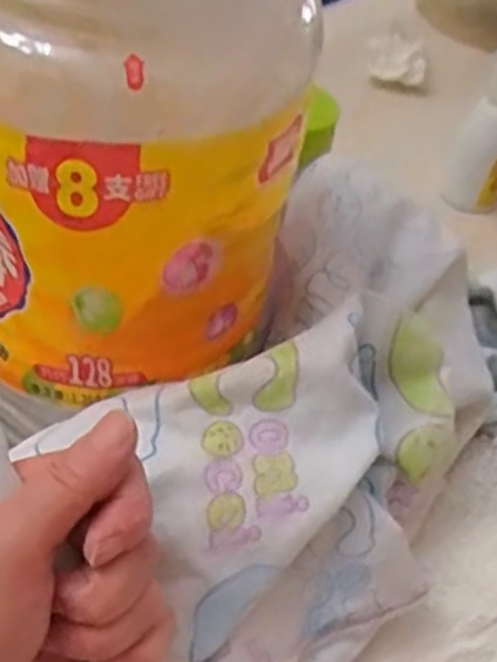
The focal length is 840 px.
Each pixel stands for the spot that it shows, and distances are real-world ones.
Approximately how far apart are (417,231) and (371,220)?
0.027 meters

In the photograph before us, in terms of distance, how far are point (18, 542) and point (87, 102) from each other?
138 millimetres

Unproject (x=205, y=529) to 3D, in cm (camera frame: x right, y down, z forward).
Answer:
(-1.6, 7.4, 30.8)

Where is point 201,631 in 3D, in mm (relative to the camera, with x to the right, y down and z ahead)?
(-17, 113, 305)

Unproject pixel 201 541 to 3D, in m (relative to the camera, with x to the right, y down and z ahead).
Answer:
(-0.017, 0.079, 0.308)

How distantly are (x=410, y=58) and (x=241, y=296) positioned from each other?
0.372m

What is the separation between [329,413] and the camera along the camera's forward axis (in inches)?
12.93

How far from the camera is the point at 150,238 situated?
0.991ft

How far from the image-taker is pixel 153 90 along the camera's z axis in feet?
0.891

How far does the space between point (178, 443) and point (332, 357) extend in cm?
6.7

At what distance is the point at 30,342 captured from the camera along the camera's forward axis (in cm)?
33.8

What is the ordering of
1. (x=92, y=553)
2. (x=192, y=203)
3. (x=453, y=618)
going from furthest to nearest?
(x=453, y=618)
(x=192, y=203)
(x=92, y=553)

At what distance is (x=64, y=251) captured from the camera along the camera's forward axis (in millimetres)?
301

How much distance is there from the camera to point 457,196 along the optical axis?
0.559m

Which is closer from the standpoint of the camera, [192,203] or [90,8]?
[90,8]

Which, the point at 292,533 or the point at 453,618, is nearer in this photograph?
the point at 292,533

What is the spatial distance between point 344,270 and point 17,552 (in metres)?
0.223

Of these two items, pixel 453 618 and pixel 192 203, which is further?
pixel 453 618

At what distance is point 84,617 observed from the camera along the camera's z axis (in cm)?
25.5

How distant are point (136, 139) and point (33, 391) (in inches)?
5.18

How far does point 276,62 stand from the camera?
297 millimetres

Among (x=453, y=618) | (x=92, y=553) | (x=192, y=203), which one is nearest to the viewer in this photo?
(x=92, y=553)

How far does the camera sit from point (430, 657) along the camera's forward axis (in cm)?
36.0
